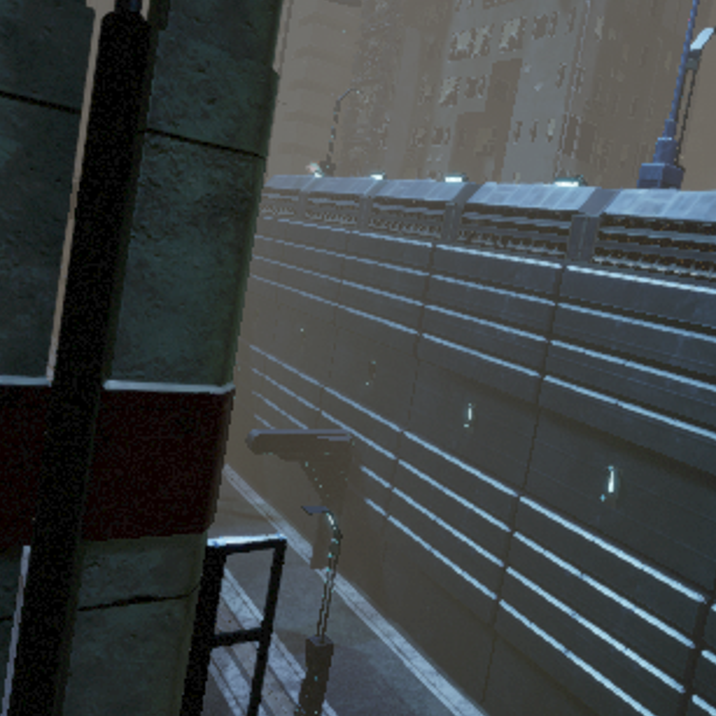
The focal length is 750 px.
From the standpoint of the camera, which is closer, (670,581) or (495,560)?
(670,581)

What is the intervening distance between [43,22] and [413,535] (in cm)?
1996

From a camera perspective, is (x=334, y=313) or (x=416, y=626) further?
(x=334, y=313)

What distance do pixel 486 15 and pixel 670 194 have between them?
3490cm

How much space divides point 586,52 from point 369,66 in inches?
857

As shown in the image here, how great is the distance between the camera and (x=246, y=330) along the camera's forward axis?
37.8 m

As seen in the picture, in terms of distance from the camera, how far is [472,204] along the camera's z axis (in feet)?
73.8

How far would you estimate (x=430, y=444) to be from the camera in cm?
2281

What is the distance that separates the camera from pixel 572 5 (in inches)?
1533

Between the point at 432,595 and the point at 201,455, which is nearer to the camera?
the point at 201,455

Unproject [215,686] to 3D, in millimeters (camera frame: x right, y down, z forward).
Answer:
(-3320, 8205, 19979)

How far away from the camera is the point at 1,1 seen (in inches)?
192

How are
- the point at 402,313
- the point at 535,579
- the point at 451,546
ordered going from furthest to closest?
the point at 402,313 → the point at 451,546 → the point at 535,579

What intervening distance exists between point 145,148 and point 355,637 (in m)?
20.1

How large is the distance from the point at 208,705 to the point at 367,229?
53.6 feet

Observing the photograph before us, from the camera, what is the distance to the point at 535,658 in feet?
58.5

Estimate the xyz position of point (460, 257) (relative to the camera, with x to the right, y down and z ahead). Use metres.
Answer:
(3.15, -2.98, 21.90)

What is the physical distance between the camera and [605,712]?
15.8m

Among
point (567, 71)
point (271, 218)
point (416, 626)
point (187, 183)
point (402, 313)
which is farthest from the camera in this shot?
point (567, 71)

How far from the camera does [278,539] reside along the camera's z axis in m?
6.84

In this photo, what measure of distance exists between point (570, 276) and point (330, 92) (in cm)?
6110

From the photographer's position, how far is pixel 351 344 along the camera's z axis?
28099 millimetres

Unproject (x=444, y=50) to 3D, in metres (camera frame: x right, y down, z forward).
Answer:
(6.10, -21.02, 50.20)
